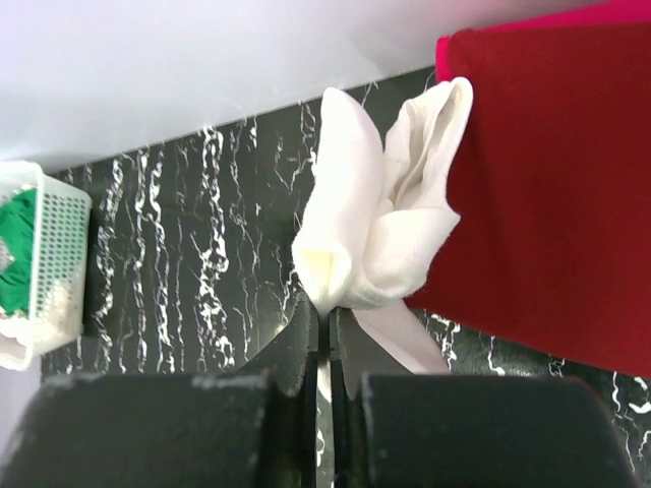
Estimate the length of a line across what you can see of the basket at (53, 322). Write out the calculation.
Physical size ≈ 30.0 cm
Opposite edges: (45, 176), (45, 352)
Size in pixels = 352 - 176 = 176 px
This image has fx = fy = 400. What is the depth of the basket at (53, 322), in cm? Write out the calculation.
Distance = focal length * physical size / size in pixels = 400 * 30.0 / 176 = 68.2 cm
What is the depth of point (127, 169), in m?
0.69
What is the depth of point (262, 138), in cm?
54.2
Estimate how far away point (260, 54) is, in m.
0.39
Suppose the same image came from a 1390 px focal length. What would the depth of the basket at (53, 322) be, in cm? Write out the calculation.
Distance = focal length * physical size / size in pixels = 1390 * 30.0 / 176 = 236.9 cm
